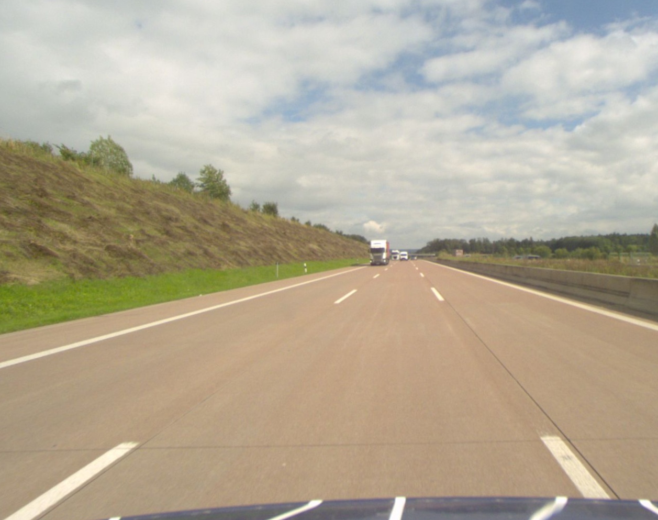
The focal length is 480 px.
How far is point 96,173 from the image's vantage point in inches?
1704

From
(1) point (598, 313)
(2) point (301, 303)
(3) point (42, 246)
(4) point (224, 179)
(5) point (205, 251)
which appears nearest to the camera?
(1) point (598, 313)

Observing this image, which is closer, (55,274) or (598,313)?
(598,313)

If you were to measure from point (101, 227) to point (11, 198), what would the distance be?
4.61 m

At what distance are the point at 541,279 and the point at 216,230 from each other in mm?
37222

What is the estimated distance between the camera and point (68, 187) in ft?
113

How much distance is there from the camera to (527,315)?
11545 millimetres

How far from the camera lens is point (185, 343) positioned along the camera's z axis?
10.3 metres

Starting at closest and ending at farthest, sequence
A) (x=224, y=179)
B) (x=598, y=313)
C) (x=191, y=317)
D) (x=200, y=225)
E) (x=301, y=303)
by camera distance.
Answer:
(x=598, y=313), (x=191, y=317), (x=301, y=303), (x=200, y=225), (x=224, y=179)

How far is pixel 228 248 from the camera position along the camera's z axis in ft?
147

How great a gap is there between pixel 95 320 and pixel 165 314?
1.84 m

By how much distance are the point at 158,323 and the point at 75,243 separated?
15.0 m

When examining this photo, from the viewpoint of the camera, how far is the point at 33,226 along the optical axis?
2466 cm

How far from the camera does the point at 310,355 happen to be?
831cm

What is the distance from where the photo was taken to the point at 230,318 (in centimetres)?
1416

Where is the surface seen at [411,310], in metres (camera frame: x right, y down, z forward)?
(2.53, 1.49, 13.83)

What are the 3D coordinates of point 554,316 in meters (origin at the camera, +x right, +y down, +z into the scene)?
(5.73, 1.42, 11.23)

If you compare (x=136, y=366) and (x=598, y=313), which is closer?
(x=136, y=366)

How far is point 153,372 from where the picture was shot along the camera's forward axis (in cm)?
779

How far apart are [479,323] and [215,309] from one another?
9397 millimetres

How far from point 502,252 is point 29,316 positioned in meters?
31.8

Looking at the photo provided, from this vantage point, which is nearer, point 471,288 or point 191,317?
point 191,317

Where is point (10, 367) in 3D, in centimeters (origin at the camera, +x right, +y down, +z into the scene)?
(-510, 176, 877)
